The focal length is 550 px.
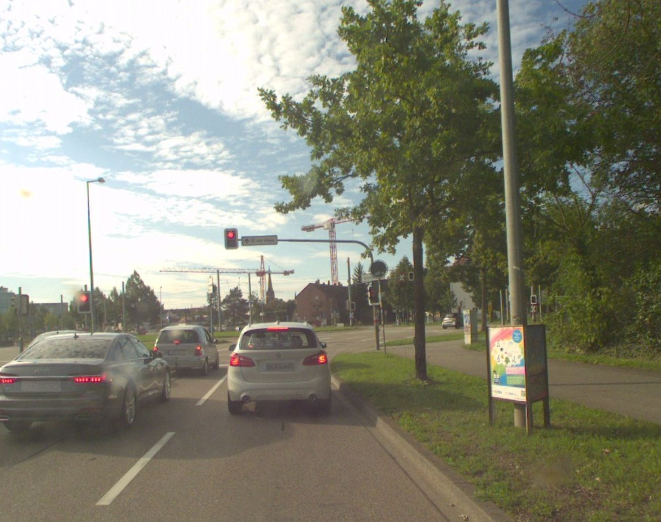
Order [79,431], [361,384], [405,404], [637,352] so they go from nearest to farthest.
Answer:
[79,431], [405,404], [361,384], [637,352]

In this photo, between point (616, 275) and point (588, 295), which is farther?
point (616, 275)

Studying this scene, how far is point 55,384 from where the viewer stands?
22.7 feet

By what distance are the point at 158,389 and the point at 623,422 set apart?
843 centimetres

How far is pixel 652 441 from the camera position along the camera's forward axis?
5.75 metres

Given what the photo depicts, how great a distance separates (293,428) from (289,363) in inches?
53.1

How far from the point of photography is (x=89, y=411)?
6844 mm

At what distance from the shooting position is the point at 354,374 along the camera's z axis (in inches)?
540

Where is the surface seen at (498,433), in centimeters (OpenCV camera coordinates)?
(185, 195, 631)

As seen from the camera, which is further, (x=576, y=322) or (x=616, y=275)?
(x=616, y=275)

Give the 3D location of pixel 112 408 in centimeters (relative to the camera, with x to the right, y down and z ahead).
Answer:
(-301, 197, 699)

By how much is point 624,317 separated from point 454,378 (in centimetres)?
488

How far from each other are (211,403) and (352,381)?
10.6 ft

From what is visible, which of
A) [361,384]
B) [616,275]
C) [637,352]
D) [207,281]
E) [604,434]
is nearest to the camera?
[604,434]

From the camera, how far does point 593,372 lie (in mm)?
11853

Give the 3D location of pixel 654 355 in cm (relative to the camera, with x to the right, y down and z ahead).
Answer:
(670, 203, 1236)

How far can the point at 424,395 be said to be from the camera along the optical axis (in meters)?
9.48

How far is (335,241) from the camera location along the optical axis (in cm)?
2736

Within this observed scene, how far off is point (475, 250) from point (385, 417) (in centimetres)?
2719

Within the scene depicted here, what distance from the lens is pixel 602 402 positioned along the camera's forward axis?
840 cm

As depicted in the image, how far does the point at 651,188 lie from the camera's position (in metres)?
11.2

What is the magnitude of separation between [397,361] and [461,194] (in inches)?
309

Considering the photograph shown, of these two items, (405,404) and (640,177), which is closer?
(405,404)
